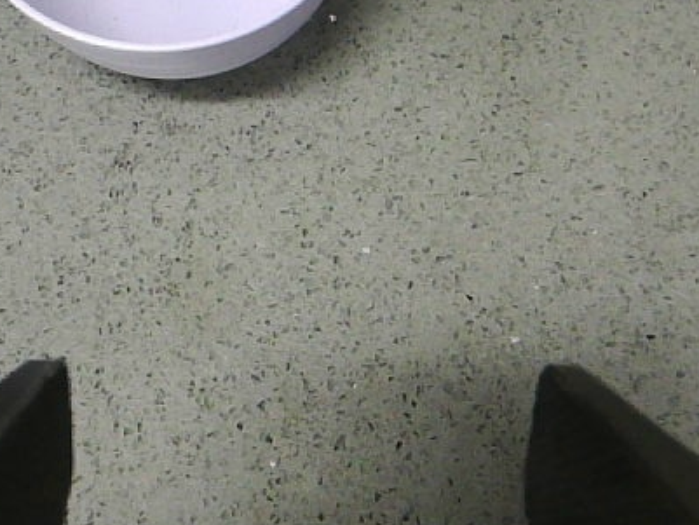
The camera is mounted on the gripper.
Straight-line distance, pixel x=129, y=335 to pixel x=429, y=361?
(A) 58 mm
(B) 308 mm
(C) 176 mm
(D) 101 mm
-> D
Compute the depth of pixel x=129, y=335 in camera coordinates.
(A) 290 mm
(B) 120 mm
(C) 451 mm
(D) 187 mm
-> A
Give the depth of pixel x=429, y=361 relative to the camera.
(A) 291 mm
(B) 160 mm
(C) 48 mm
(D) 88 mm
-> A
